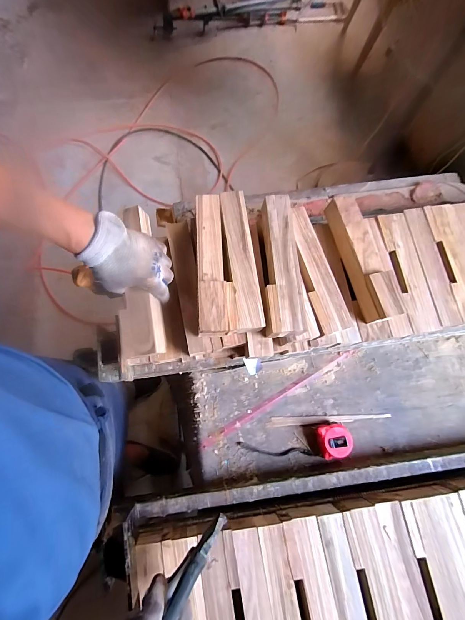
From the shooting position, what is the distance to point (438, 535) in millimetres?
509

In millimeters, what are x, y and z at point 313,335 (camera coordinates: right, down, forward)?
(133, 45, 531)

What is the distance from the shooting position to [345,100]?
5.709ft

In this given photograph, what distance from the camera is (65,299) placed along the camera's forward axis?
1367 millimetres

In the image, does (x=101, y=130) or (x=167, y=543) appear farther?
(x=101, y=130)

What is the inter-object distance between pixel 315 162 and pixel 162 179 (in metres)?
0.845

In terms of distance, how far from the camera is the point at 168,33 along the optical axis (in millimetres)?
1809

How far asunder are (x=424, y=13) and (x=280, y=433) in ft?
6.384

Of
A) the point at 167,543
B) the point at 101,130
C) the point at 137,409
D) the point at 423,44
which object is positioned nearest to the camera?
the point at 167,543

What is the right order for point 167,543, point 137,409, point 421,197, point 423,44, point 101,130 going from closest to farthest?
1. point 167,543
2. point 421,197
3. point 137,409
4. point 423,44
5. point 101,130

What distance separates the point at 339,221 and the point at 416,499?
49.9 centimetres

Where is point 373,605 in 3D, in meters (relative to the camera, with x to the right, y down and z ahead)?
(0.211, 0.454, 0.471)

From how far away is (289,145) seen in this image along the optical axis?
5.744 feet

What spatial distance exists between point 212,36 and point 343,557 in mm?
2489

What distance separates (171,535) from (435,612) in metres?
0.416

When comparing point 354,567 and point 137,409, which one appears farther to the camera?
point 137,409

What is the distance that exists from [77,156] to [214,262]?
5.118 ft

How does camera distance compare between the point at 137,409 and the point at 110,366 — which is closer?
the point at 110,366

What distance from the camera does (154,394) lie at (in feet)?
4.232

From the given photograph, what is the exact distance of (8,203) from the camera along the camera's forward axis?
12.34 inches

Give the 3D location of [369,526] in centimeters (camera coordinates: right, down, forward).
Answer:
(21.5, 35.0, 49.8)

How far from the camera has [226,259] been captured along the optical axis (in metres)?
0.506

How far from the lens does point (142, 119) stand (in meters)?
1.663
